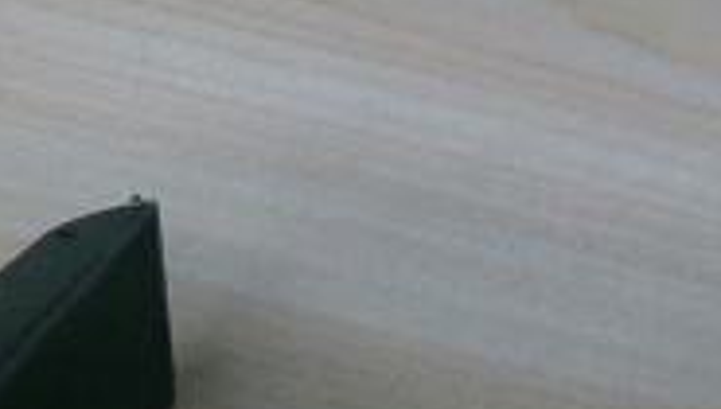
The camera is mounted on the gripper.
- camera depth of pixel <64, 321>: 0.07 m
- range to the table near <430, 13>: 0.13 m
- pixel <415, 344> ↔ the table near <430, 13> distance: 0.05 m
- estimated 3D distance, pixel <212, 103> to pixel <711, 75>: 0.07 m
- pixel <212, 103> observed depth: 0.12 m
